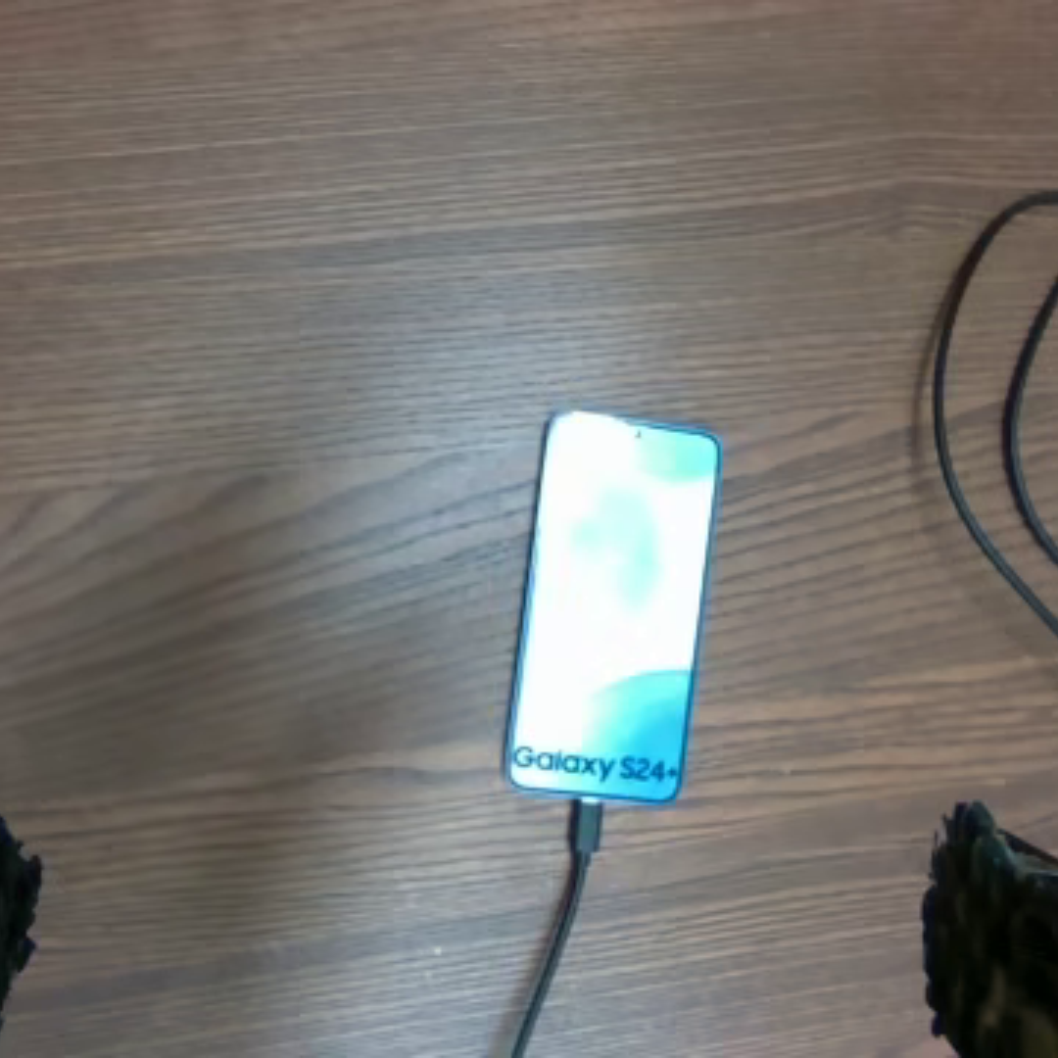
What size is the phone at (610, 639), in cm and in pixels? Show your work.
Real size: about 15.8 cm
Edges: (591, 797), (638, 421)
Size in pixels = sqrt((638 - 591)^2 + (797 - 421)^2) = 379 px
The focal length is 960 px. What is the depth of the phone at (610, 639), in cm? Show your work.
Distance from the camera = focal length * real size / size in pixels = 960 * 15.8 / 379 = 40.0 cm
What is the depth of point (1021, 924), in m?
0.082
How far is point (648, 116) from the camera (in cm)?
41.7
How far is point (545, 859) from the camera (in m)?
0.401
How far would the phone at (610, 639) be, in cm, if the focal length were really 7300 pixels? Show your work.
Distance from the camera = focal length * real size / size in pixels = 7300 * 15.8 / 379 = 304.3 cm
